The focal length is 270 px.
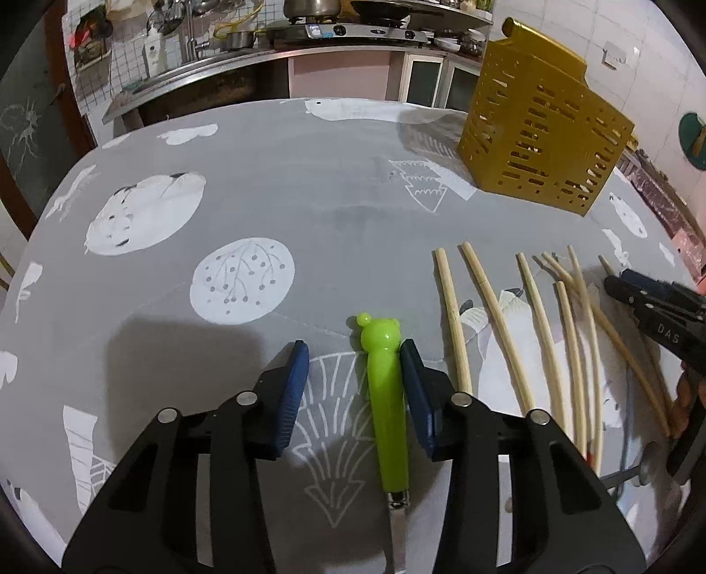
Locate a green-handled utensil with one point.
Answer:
[387, 411]

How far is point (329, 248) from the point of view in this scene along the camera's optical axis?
15.6cm

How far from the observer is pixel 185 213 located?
16.6 cm

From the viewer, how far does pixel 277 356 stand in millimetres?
119

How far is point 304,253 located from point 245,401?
9.5cm

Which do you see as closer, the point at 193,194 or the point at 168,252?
the point at 168,252

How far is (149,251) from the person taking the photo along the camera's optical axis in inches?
5.72

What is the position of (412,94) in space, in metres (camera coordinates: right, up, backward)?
(0.304, 0.961, -1.138)

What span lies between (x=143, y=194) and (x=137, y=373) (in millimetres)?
159

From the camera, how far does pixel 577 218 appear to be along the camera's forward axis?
0.210 meters

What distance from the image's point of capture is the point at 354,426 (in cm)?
10.4

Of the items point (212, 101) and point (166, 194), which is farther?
point (212, 101)

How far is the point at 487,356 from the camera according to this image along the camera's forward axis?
4.97 inches

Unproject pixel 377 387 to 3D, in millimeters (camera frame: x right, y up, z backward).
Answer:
(10, -43, -106)

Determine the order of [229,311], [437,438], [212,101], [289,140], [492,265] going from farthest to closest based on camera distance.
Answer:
[212,101]
[289,140]
[492,265]
[229,311]
[437,438]

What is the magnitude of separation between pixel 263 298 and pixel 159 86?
0.824 metres

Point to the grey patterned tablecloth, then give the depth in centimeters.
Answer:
(287, 177), 19.2 centimeters

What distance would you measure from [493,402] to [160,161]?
1.084 ft

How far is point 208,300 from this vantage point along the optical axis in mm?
131
